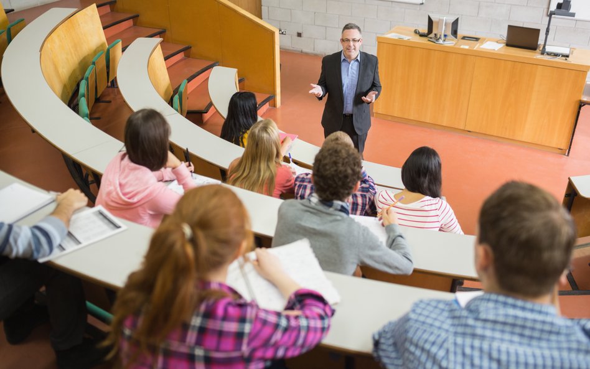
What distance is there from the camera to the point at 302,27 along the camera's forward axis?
856 centimetres

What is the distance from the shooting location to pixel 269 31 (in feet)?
20.9

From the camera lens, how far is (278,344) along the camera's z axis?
1266mm

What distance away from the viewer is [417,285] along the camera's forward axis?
2447 millimetres

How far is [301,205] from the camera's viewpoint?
187cm

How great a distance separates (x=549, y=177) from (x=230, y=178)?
3675mm

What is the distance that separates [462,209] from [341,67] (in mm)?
1696

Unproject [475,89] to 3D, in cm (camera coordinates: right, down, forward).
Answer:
(211, -111, 581)

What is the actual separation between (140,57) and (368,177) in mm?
3018

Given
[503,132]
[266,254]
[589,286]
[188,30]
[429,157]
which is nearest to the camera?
[266,254]

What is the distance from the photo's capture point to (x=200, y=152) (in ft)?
11.5

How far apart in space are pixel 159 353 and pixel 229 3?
20.0 ft

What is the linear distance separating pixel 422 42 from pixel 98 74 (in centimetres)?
367

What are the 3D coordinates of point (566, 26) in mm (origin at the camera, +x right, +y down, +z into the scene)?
(3684, -2144, 6742)

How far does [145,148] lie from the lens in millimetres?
2248

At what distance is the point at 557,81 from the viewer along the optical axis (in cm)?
534

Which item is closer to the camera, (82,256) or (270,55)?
(82,256)

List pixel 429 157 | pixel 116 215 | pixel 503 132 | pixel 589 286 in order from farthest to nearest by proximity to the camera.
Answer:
pixel 503 132 → pixel 589 286 → pixel 429 157 → pixel 116 215

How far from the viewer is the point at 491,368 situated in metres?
1.09

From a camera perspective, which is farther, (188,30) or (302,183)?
(188,30)

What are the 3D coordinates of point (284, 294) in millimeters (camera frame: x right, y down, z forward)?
(-33, 333, 1514)

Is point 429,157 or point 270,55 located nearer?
point 429,157

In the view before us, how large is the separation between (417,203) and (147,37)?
4.61 m
